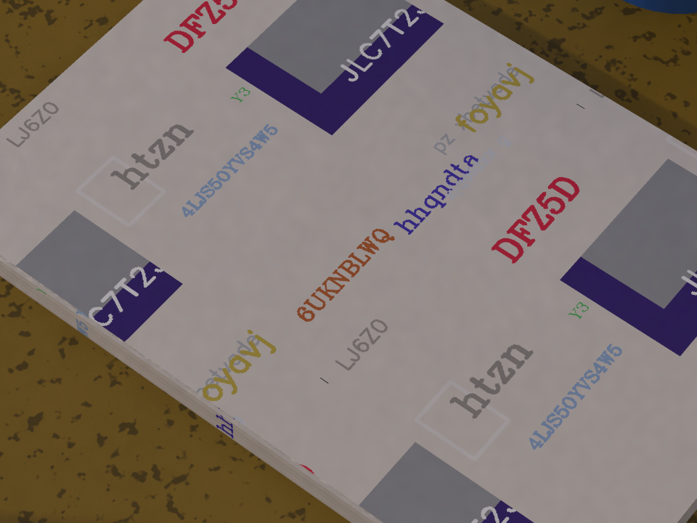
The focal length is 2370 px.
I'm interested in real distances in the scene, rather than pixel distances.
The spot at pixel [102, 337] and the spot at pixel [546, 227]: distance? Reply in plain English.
It comes to 13.0 cm.
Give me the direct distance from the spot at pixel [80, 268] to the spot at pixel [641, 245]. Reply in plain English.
15.9 cm or so.
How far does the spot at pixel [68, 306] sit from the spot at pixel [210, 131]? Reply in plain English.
It's about 7.2 cm.
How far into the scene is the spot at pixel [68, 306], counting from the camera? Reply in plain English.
Its depth is about 65.9 cm.
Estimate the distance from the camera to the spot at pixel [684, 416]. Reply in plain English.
The depth is 64.1 cm.
